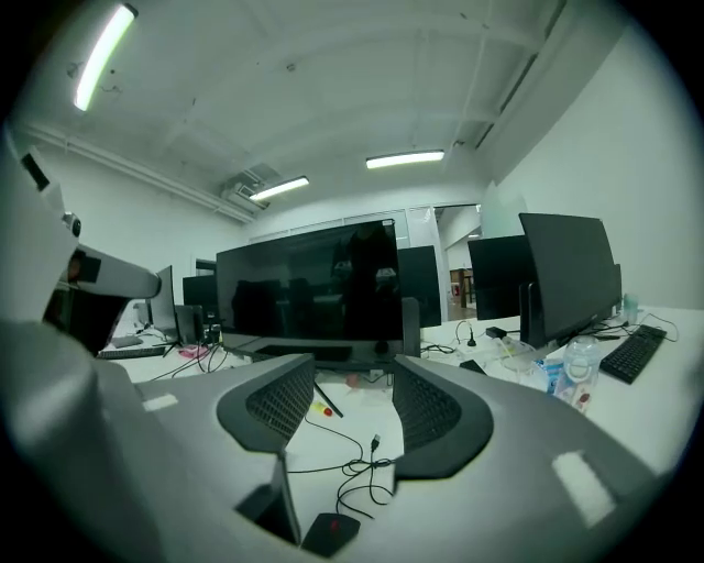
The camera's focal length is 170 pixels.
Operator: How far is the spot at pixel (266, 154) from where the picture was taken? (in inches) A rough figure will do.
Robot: 93 in from the camera.
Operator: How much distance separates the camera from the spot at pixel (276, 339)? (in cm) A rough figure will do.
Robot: 44 cm, roughly.
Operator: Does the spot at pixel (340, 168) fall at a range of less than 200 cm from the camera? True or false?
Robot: false
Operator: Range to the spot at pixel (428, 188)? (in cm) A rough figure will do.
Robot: Estimated at 270 cm.
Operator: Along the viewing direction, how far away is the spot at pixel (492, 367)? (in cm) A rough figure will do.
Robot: The camera is 40 cm from the spot at pixel (492, 367).
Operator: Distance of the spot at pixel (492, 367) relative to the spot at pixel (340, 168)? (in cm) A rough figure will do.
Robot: They're about 370 cm apart.
